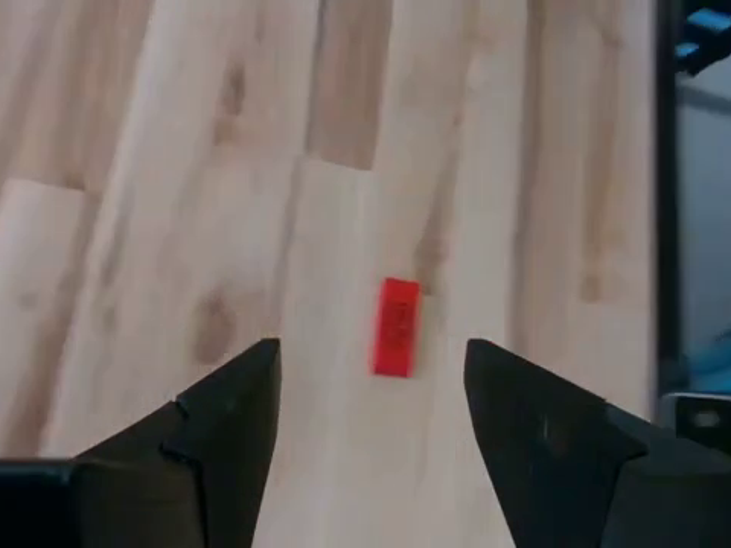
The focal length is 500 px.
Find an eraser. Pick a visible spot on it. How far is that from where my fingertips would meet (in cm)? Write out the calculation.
Where the fingertips would meet: at (383, 365), depth ≈ 11.0 cm
Eraser: at (398, 326), depth ≈ 25.7 cm
Forward = object depth - fingertip depth = 25.7 - 11.0 = 14.7 cm
Right of the fingertips ≈ 2.2 cm
Down from the fingertips ≈ 0.6 cm
Total distance = √(forward² + right² + down²) = √(14.7² + 2.2² + 0.6²) = 14.9 cm
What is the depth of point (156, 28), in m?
0.261
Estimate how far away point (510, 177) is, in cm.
28.7
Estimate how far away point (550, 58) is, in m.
0.307
